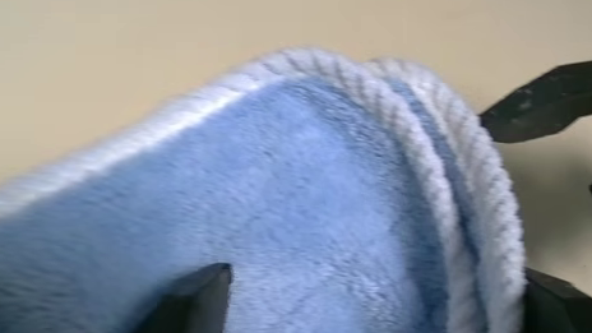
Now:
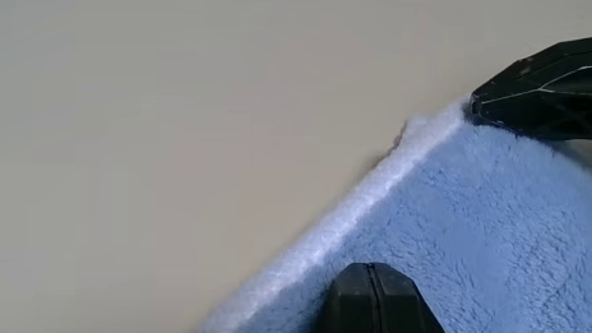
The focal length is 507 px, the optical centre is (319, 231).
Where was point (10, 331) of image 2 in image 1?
out of view
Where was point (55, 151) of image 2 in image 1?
out of view
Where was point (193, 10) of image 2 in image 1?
out of view
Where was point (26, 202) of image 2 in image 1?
out of view
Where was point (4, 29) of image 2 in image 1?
out of view
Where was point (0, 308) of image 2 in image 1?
out of view
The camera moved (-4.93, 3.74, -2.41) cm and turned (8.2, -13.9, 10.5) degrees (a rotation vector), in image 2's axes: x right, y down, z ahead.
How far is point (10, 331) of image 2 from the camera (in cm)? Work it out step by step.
Match in image 1: out of view, so can't triangulate
Estimated depth ≈ 15.7 cm
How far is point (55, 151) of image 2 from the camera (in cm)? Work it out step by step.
Match in image 1: out of view, so can't triangulate
Estimated depth ≈ 21.0 cm
